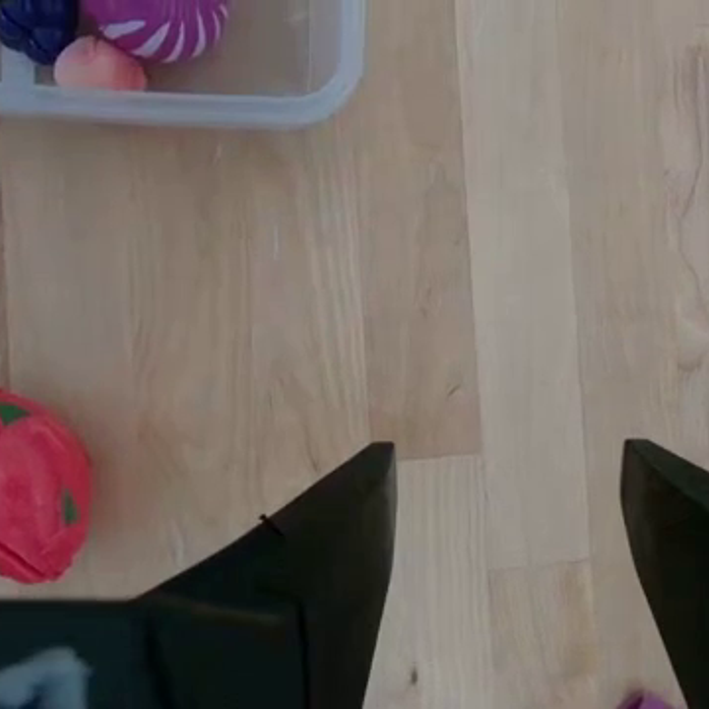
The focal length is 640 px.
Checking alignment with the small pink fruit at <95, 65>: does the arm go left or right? left
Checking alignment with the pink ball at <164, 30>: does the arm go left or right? left
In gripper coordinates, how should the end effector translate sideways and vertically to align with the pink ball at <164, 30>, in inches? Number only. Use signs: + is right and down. [-4.4, -3.4]
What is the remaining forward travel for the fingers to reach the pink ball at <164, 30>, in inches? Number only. 6.1
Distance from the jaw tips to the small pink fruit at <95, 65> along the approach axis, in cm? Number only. 14.8
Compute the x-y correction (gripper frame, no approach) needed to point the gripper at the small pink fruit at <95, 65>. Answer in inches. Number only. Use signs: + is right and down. [-5.3, -2.9]
